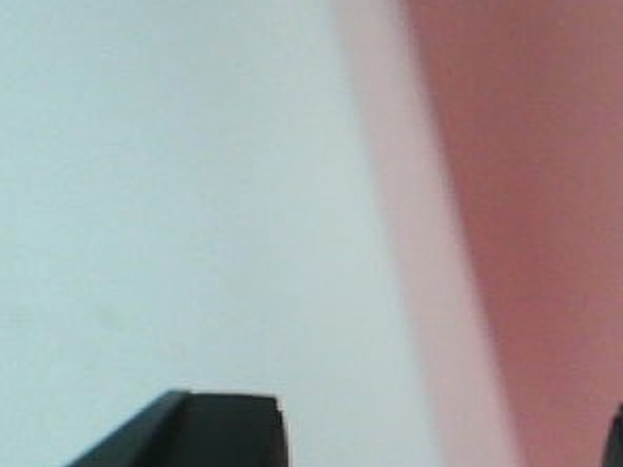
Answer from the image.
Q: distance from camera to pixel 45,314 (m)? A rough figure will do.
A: about 0.29 m
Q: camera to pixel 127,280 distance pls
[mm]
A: about 290 mm
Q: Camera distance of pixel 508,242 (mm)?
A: about 292 mm
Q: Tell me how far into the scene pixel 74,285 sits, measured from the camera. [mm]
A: about 289 mm
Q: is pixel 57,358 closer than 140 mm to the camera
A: no
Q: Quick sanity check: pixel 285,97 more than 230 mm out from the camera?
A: yes
